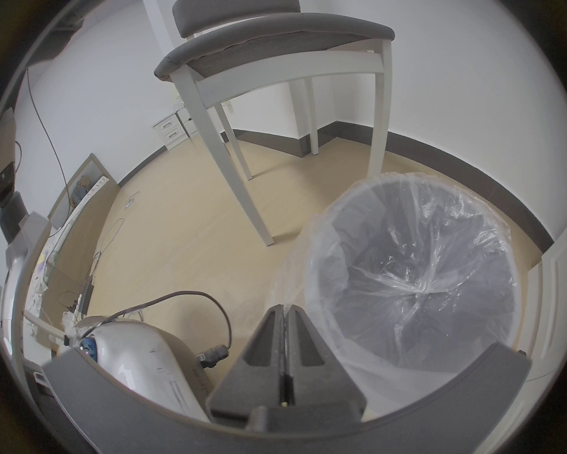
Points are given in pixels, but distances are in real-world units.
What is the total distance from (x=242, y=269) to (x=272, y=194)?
0.959ft

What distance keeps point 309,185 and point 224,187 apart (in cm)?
39.2

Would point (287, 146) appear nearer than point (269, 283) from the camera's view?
No

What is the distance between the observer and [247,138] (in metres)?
0.952

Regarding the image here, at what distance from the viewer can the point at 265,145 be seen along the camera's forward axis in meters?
0.849

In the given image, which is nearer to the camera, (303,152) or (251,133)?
(303,152)

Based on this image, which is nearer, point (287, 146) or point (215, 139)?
point (215, 139)

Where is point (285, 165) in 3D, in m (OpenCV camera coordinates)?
(0.009, -0.285, 0.672)

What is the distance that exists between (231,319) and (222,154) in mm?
351

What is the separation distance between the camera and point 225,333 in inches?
12.00

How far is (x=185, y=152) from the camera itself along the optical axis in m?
1.355

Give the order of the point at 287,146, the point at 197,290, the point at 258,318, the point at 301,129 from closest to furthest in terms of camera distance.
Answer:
1. the point at 258,318
2. the point at 197,290
3. the point at 301,129
4. the point at 287,146

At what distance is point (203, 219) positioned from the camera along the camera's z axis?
0.566 meters

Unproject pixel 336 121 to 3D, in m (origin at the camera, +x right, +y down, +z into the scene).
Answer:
(0.279, -0.565, 0.689)

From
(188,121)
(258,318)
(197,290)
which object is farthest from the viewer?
(188,121)

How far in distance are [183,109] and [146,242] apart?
220.7 cm

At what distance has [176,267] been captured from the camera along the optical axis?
1.480 ft

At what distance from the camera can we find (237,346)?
28.2 cm

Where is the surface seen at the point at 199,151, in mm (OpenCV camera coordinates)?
(-773, -698, 1203)

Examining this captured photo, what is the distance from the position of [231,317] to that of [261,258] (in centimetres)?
17.1

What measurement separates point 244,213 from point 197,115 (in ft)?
1.269

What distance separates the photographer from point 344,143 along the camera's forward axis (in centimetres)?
69.9

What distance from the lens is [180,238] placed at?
1.753ft
